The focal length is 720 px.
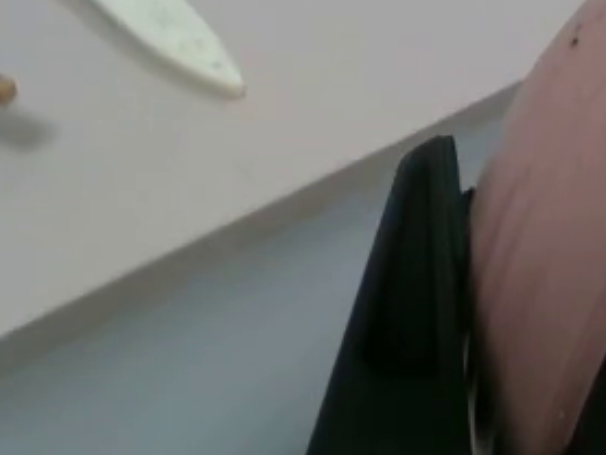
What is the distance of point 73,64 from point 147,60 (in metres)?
0.024

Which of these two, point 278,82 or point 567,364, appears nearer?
point 567,364

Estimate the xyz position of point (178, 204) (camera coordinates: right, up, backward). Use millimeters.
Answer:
(-37, 7, -227)

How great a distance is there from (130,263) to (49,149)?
0.162ft

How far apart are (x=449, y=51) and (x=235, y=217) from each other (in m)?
0.120

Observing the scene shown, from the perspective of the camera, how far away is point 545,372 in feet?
0.220

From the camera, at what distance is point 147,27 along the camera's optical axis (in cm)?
27.0

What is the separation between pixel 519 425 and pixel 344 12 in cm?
25.0

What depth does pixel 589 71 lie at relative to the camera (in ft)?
0.258

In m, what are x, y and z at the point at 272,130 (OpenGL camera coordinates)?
(-0.010, 0.033, -0.250)

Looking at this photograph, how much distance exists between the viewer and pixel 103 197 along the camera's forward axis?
226 mm

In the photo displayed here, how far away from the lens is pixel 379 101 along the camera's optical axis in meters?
0.263

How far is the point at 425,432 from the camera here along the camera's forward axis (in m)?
0.069

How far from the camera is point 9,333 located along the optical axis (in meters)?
0.204

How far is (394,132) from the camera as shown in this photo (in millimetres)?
254

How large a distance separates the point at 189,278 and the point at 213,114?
0.056 metres

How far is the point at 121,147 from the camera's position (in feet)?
0.785

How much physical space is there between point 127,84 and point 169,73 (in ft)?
0.048

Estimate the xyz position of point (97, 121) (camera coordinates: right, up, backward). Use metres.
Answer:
(-0.065, 0.035, -0.246)

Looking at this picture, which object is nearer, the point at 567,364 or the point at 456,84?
the point at 567,364
